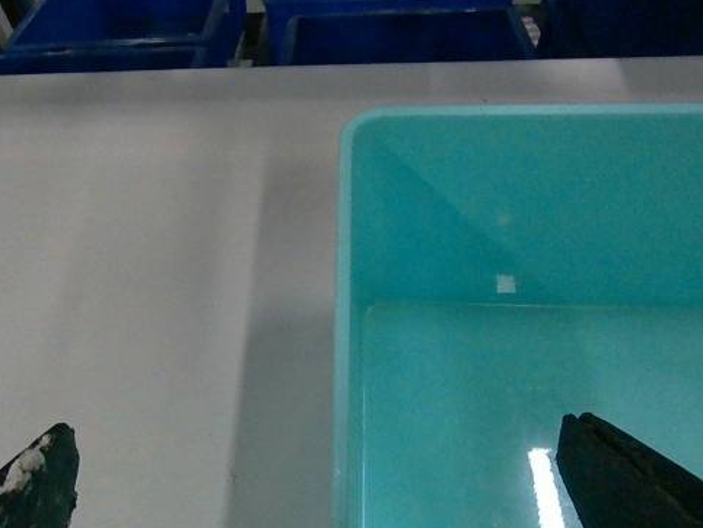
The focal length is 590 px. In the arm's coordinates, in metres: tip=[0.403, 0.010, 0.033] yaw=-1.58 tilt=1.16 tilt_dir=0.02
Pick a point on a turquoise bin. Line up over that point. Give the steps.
Turquoise bin: at (531, 267)
Where the gripper would land: (325, 508)
Gap right in the image ≈ 0.087 m
Gap up in the image ≈ 0.105 m
Image right, in the arm's axes = (cos(yaw), sin(yaw)) = (cos(-1.58), sin(-1.58)) = (-0.009, -1.000)
Image up, in the arm's axes = (-sin(yaw), cos(yaw)) = (1.000, -0.009)
Move = gap right × image right + gap up × image up = 0.087 × (-0.009, -1.000) + 0.105 × (1.000, -0.009) = (0.104, -0.088) m
New position = tip + move = (0.403, 0.010) + (0.104, -0.088) = (0.507, -0.078) m
Distance to move = √(0.104² + (-0.088)²) = 0.136 m
Lined up before moving (within 0.02 m)? 0.136 ≥ 0.02, so no
